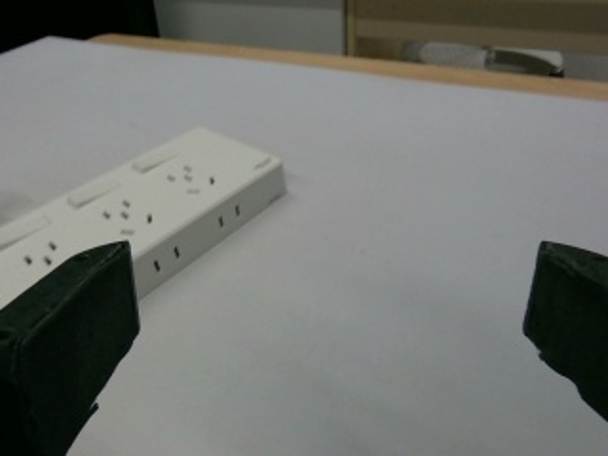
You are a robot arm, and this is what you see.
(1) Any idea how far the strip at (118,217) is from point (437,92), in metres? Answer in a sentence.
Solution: The direct distance between the strip at (118,217) and point (437,92) works out to 0.29m.
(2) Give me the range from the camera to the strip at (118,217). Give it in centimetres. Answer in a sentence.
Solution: The estimated depth of the strip at (118,217) from the camera is 22cm.
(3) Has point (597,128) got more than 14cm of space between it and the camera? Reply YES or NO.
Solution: YES
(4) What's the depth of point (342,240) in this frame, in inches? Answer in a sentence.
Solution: The estimated depth of point (342,240) from the camera is 9in.
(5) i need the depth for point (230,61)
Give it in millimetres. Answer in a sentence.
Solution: Looking through the camera, point (230,61) is about 473mm away.
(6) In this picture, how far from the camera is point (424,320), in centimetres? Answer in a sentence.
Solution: The distance between the lens and point (424,320) is 19cm.
